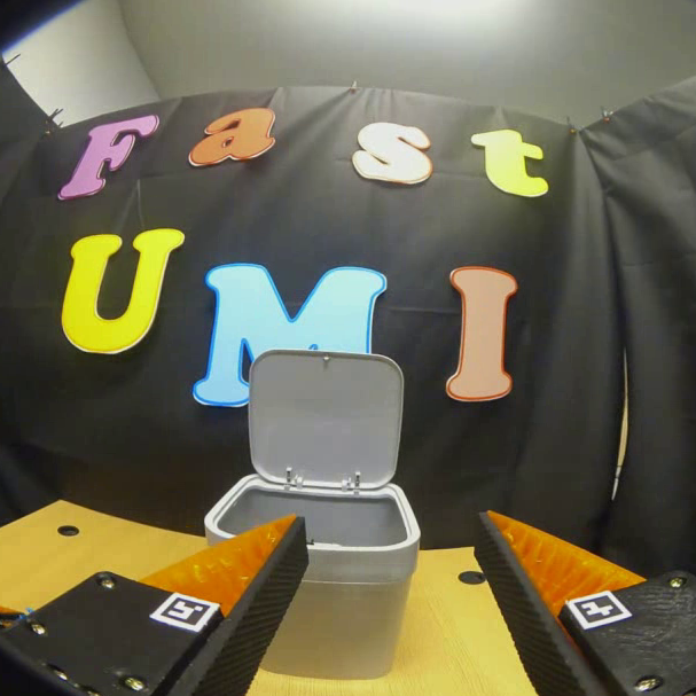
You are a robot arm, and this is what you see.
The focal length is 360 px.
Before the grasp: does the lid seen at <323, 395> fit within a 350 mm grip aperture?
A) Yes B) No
A
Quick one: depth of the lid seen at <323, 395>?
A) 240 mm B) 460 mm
B
